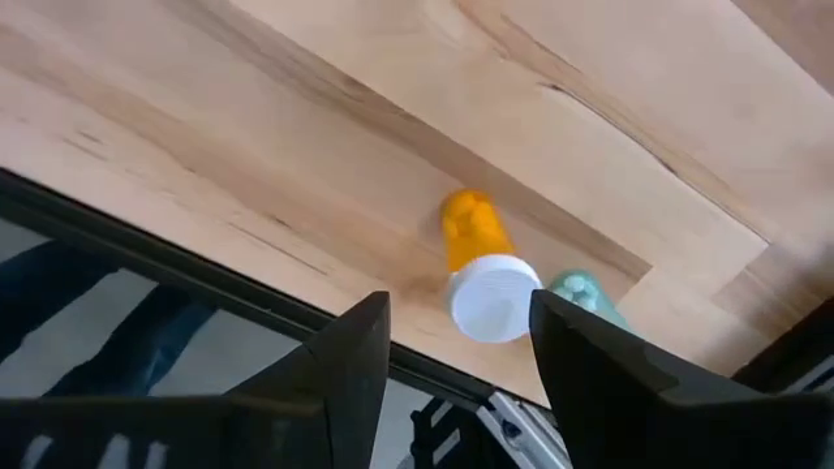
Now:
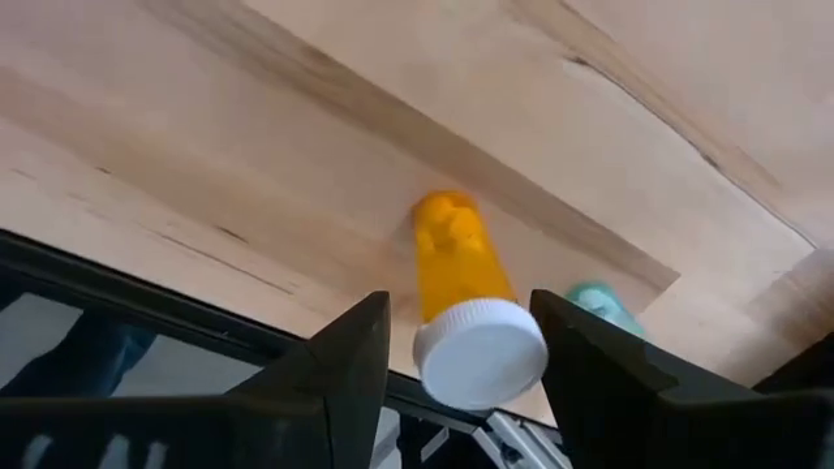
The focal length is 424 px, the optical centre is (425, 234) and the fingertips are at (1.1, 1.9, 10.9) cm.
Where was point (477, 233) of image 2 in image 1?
[492, 222]
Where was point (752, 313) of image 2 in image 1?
[722, 303]
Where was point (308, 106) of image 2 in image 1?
[347, 122]
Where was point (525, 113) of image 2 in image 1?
[515, 129]
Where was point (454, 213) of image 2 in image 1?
[475, 205]
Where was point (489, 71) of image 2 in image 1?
[485, 96]
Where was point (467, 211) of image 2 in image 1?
[485, 205]
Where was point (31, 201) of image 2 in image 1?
[133, 193]
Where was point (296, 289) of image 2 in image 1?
[331, 272]
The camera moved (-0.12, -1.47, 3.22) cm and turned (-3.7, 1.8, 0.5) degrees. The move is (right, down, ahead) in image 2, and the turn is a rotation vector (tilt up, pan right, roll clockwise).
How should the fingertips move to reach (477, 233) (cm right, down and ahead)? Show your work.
Same point in image 1: (492, 222)
Lens distortion: small
Corrected for the turn = (492, 222) rotated by (3.7, -1.8, -0.5) degrees = (478, 194)
Disparity in y = 194 − 233 = -39 px
Pixels from centre = 194 − 234 = -40 px
Depth = (focal length × move down − pixels from centre × move ahead) ÷ disparity = (424 × (-1.47) − (-40) × 3.22) ÷ (-39) = (-623.28 − (-128.8)) ÷ (-39) = -494.48 ÷ (-39) = 12.7 cm
Right of the camera = (x − centre x) × depth ÷ focal length = (477 − 425) × 12.7 ÷ 424 = 1.6 cm
Down from the camera = (y − centre y) × depth ÷ focal length = (233 − 234) × 12.7 ÷ 424 = 0.0 cm
Offset = (right, down, depth) − fingertips = (1.6, 0.0, 12.7) − (1.1, 1.9, 10.9) = (0.5, -1.9, 1.8) cm
Between the fingers? no
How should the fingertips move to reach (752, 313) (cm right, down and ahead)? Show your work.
Same point in image 1: (722, 303)
Lens distortion: small
Corrected for the turn = (722, 303) rotated by (3.7, -1.8, -0.5) degrees = (701, 272)
Disparity in x = 701 − 752 = -51 px
Pixels from centre = 701 − 425 = 276 px
Depth = (focal length × move right − pixels from centre × move ahead) ÷ disparity = (424 × (-0.12) − 276 × 3.22) ÷ (-51) = (-50.88 − 888.72) ÷ (-51) = -939.6 ÷ (-51) = 18.4 cm
Right of the camera ≈ 14.4 cm
Down from the camera ≈ 3.5 cm
Offset = (right, down, depth) − fingertips = (14.4, 3.5, 18.4) − (1.1, 1.9, 10.9) = (13.3, 1.6, 7.5) cm
Between the fingers? no
